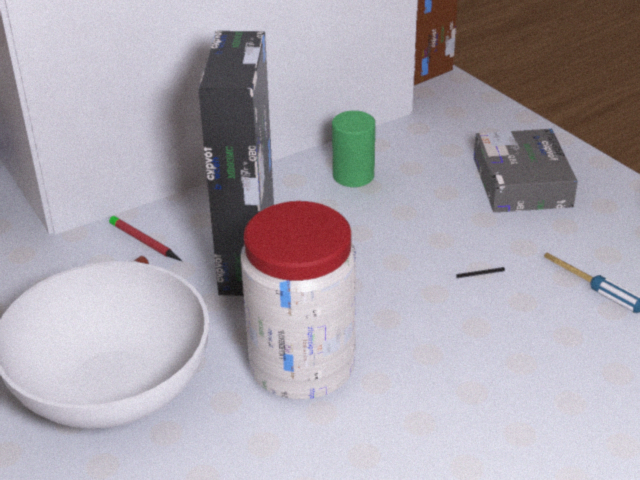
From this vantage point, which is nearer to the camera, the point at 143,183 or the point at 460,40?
the point at 143,183

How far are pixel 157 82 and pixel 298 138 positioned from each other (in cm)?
16.3

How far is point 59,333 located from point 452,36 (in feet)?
1.709

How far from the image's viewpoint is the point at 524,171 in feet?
3.024

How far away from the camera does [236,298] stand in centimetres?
84.1

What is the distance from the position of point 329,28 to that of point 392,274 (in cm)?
23.3

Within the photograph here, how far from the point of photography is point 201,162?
949 millimetres

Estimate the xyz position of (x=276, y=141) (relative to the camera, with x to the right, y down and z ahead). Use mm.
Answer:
(-40, -90, 981)

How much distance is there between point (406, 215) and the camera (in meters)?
0.922

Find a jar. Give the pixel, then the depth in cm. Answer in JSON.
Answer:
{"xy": [299, 299], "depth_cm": 69.1}

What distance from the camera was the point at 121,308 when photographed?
0.804 meters

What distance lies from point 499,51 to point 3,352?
2233mm

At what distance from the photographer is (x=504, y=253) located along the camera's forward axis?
88.0 cm

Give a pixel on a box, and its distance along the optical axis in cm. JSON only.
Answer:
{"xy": [235, 145], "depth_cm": 75.5}

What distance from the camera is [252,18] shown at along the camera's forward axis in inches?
35.24

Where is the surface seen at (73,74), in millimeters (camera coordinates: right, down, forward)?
(-191, -128, 837)

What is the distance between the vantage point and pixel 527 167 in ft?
3.039

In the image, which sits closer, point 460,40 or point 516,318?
point 516,318

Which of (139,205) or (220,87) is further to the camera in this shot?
(139,205)
